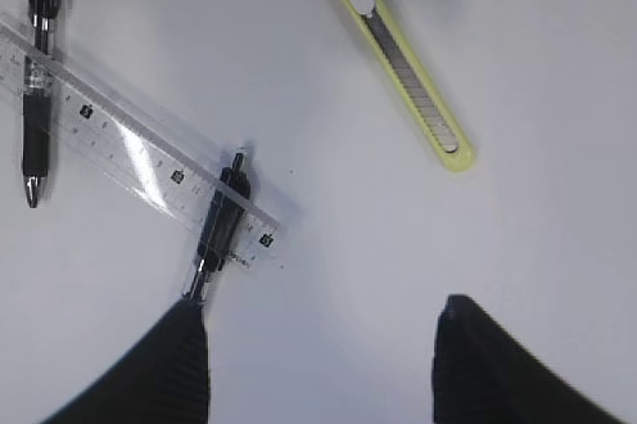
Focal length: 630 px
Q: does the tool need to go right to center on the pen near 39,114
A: no
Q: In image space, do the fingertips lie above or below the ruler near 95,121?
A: below
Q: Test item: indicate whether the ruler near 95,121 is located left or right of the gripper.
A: left
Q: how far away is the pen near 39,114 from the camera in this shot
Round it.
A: 29 cm
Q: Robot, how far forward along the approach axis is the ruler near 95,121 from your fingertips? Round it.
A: 18 cm
